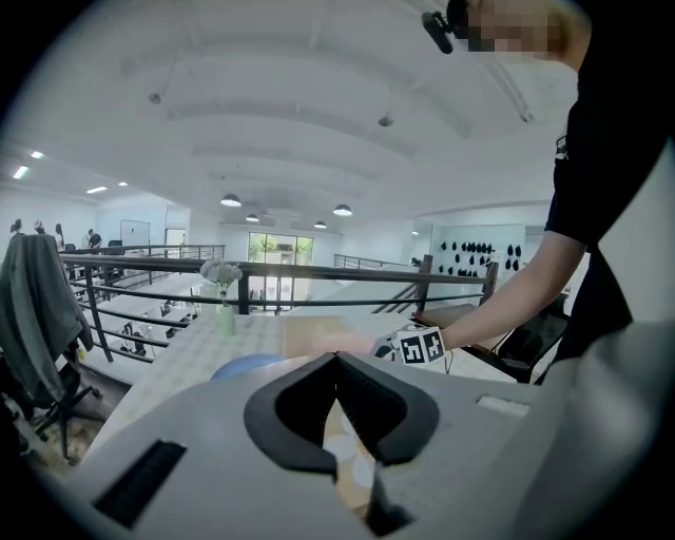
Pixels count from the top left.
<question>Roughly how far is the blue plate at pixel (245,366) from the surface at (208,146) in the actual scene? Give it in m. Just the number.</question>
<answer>4.42</answer>
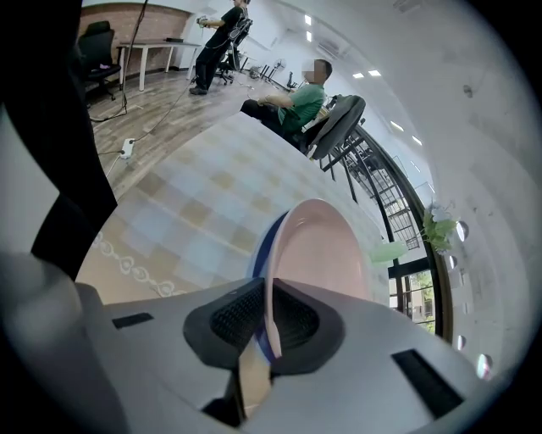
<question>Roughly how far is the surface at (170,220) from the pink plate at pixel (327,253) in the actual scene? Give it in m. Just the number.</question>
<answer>0.21</answer>
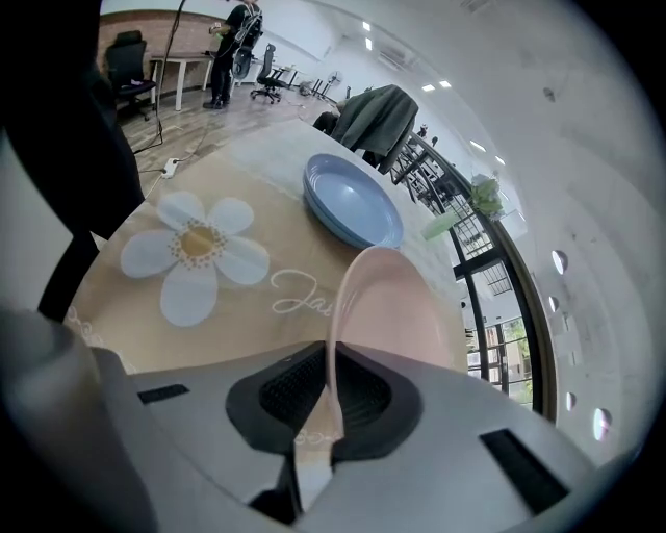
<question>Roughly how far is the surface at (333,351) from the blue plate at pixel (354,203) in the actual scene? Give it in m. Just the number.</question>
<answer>0.32</answer>
